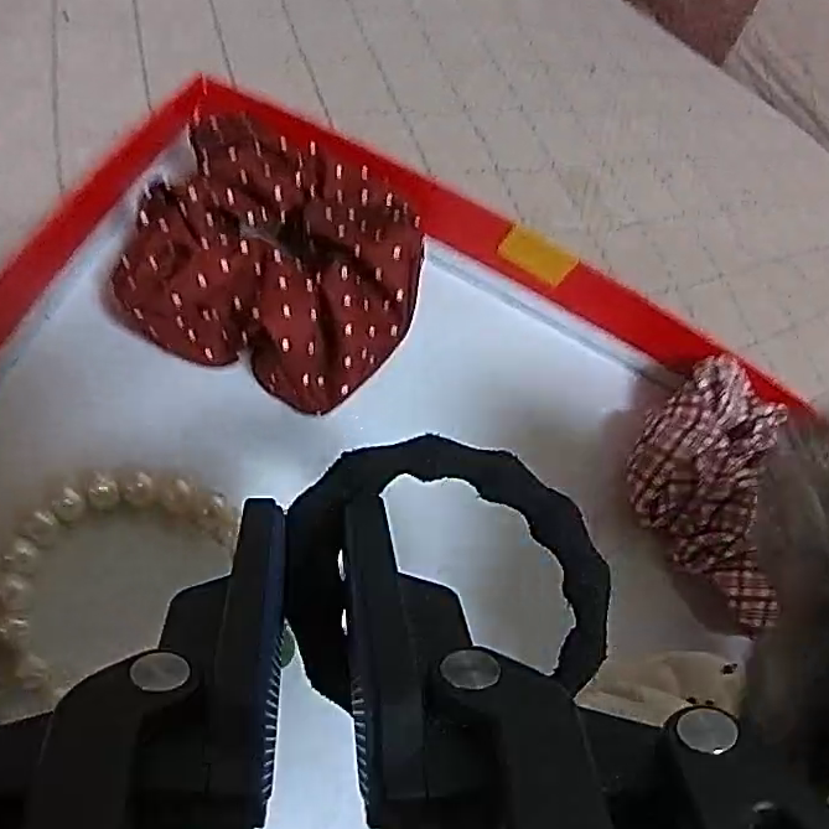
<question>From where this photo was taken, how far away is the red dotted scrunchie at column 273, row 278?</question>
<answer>19.0 cm.</answer>
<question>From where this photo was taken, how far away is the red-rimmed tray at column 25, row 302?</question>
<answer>19.0 cm.</answer>
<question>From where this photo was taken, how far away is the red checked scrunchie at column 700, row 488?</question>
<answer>20.6 cm.</answer>
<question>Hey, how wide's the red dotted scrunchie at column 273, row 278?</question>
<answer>8.0 cm.</answer>
